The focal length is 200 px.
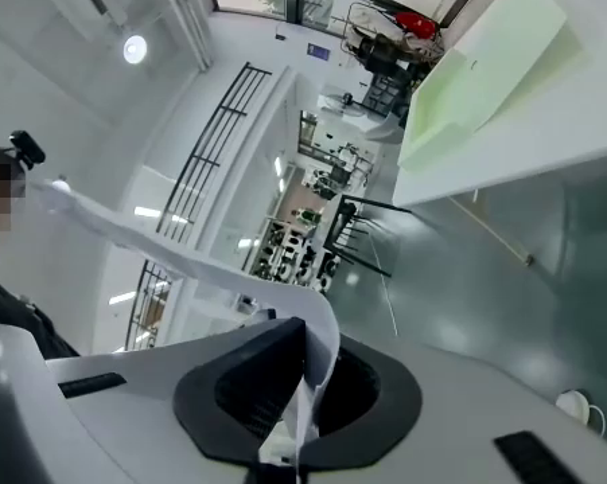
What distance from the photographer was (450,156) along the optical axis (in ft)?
1.256

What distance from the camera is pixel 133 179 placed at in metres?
3.540

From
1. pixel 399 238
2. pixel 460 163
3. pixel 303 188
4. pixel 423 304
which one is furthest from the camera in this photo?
pixel 303 188

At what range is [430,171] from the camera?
456mm

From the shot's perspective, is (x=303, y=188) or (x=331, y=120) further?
(x=303, y=188)

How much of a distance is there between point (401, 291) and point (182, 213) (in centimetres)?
395.2

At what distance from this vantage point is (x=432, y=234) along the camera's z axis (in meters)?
1.499

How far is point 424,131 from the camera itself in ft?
1.631

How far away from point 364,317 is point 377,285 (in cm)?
38.6

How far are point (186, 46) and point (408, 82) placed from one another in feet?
16.866

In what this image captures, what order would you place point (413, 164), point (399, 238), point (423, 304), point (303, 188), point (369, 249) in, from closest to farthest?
1. point (413, 164)
2. point (423, 304)
3. point (399, 238)
4. point (369, 249)
5. point (303, 188)

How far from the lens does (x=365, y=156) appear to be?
5.198m

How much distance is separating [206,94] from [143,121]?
1.570 m

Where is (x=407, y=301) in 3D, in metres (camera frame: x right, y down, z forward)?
(0.834, 0.497, 1.533)

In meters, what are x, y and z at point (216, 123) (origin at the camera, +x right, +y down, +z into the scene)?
(-1.893, -2.519, 3.716)

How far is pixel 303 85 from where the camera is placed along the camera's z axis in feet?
12.851

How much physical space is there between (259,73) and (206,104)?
1.418 metres

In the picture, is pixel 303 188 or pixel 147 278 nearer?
pixel 147 278

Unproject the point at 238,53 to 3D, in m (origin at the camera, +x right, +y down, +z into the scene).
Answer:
(-1.487, -4.228, 3.353)

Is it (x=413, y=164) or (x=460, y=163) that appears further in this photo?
(x=413, y=164)

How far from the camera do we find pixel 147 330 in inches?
143.94

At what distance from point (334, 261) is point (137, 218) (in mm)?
4453

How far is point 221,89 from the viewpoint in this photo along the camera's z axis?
371.7cm
